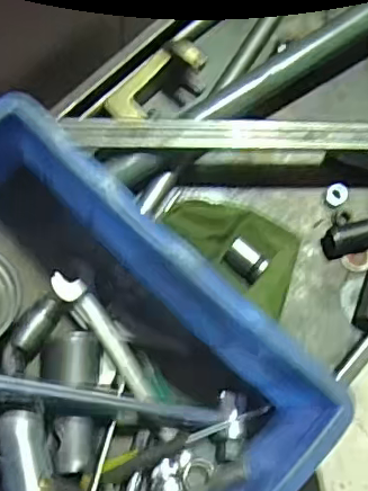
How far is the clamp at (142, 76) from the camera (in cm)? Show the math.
Endpoints: (112, 118), (194, 45)
Actual size: about 10.7 cm
Apparent size = sqrt((194 - 112)^2 + (118 - 45)^2) = 110 px
Focal length: about 640 px
Depth = focal length * actual size / apparent size = 640 * 10.7 / 110 = 62.3 cm
